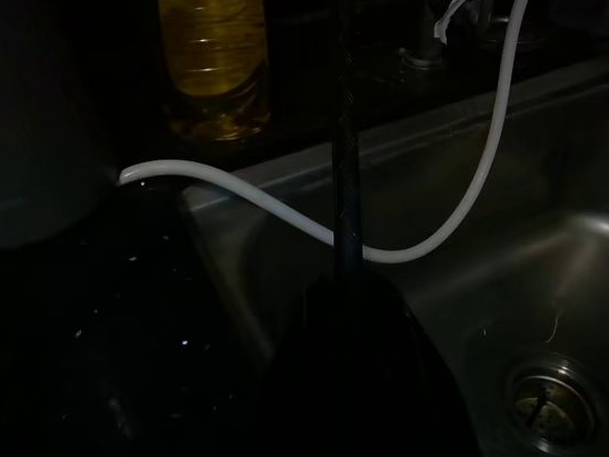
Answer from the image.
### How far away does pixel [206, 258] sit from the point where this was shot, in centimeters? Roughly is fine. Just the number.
28

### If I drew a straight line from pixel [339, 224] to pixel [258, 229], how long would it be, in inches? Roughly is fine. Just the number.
9

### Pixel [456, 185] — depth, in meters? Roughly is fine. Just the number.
0.43

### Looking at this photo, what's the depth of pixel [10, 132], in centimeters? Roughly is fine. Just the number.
22

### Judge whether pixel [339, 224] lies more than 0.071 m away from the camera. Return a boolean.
true

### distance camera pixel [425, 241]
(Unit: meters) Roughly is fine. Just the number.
0.39

